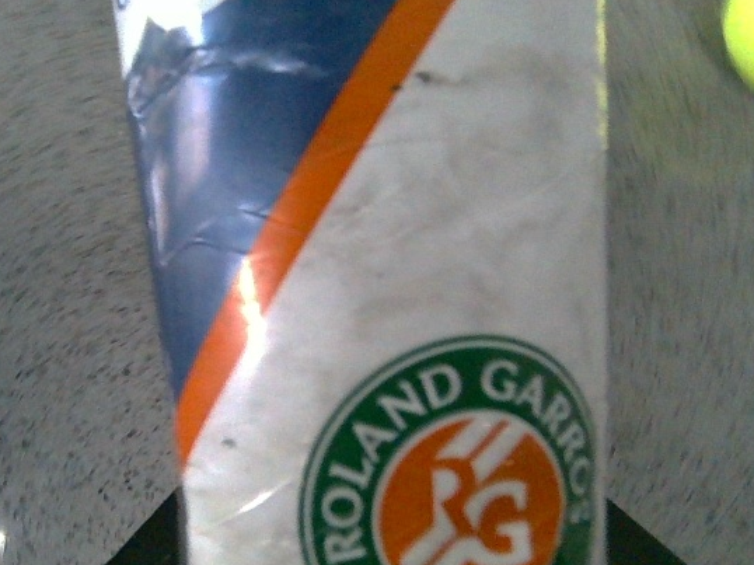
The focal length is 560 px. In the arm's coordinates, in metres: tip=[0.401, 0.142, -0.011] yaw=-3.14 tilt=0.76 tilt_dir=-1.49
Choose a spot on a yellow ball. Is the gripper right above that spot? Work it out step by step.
Yellow ball: at (746, 16)
Spot straight below the gripper: (365, 438)
Offset right in the picture ~ 0.130 m
Offset up in the picture ~ 0.143 m
Picture right, in the arm's axes = (cos(yaw), sin(yaw)) = (cos(-3.14), sin(-3.14)) = (-1.000, -0.002)
Picture up, in the arm's axes = (-sin(yaw), cos(yaw)) = (0.002, -1.000)
Move = offset right * picture right + offset up * picture up = 0.130 * (-1.000, -0.002) + 0.143 * (0.002, -1.000) = (-0.130, -0.143) m
Target = tip + move = (0.401, 0.142) + (-0.130, -0.143) = (0.271, -0.001) m
Length of the move = sqrt((-0.130)**2 + (-0.143)**2) = 0.193 m
Lined up (within 0.02 m)? 0.193 >= 0.02, so no
